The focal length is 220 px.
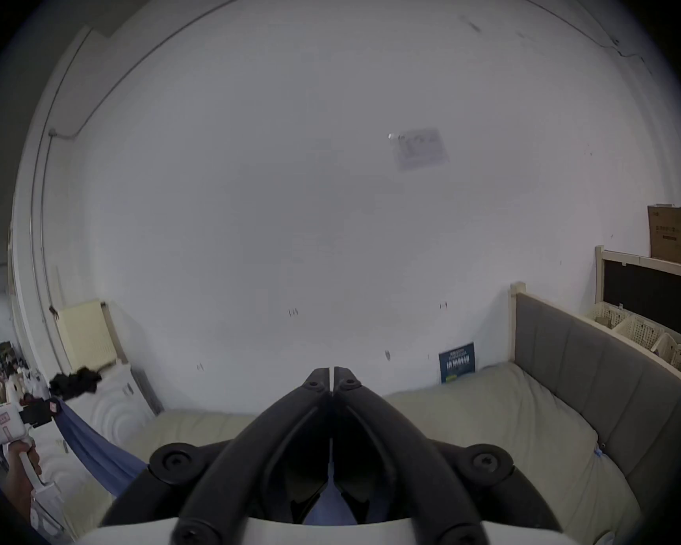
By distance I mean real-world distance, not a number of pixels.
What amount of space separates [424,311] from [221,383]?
1.035 meters

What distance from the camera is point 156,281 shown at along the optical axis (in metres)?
0.894

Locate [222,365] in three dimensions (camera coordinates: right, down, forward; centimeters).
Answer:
(-57.1, 45.3, 93.0)

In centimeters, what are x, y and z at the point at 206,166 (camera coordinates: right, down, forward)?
(-60.5, -49.0, 82.7)

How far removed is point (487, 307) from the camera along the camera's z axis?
86.4cm

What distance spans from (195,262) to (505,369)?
4.777 feet

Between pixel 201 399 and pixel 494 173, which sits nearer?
pixel 494 173

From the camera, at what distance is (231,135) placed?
809mm

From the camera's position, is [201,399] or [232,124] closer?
[232,124]

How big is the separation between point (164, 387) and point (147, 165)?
1.305 meters

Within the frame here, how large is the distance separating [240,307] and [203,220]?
1.390ft

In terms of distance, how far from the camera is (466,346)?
35.16 inches

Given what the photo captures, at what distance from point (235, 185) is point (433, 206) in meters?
0.830

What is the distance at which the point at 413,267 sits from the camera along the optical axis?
86.8 cm

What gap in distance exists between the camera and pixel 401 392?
2.999ft

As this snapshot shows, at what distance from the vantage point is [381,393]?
930 mm

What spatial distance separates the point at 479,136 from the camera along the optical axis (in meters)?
0.774

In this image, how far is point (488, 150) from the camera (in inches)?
30.75

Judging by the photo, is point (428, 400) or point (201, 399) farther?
point (201, 399)

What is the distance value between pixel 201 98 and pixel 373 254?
3.903 ft

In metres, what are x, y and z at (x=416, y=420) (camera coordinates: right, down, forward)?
(0.291, 0.554, 0.696)
